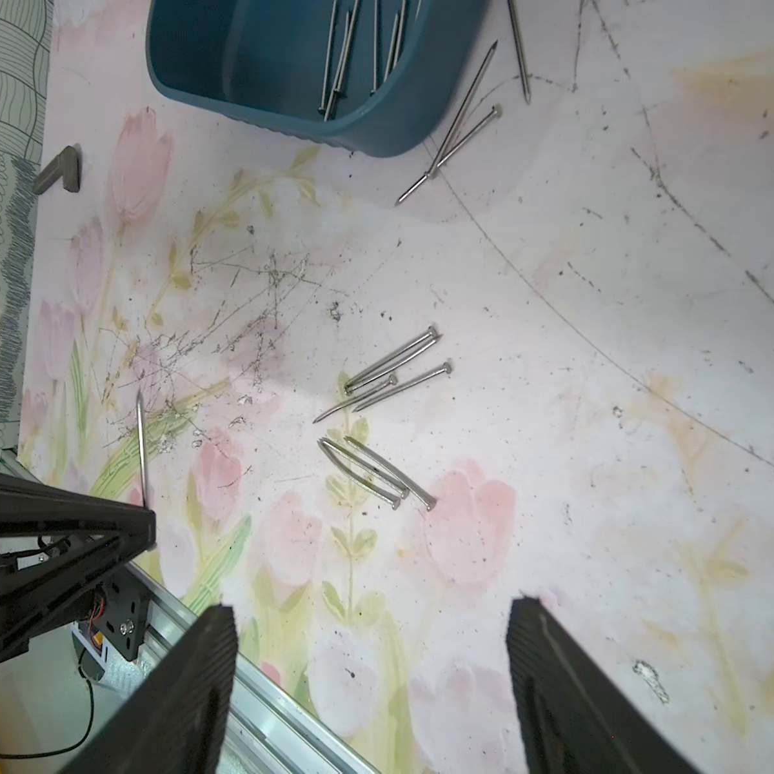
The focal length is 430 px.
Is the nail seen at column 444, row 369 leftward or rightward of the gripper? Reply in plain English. With the gripper as reference, the nail seen at column 444, row 369 sits to the right.
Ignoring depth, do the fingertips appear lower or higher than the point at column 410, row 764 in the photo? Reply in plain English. The fingertips are higher in the photo.
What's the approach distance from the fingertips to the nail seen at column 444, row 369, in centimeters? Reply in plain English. Looking down the gripper's axis, the fingertips are behind the nail seen at column 444, row 369 by 16.7 cm.
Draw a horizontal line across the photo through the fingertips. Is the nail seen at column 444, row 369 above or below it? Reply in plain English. In the photo, the nail seen at column 444, row 369 is above the fingertips.
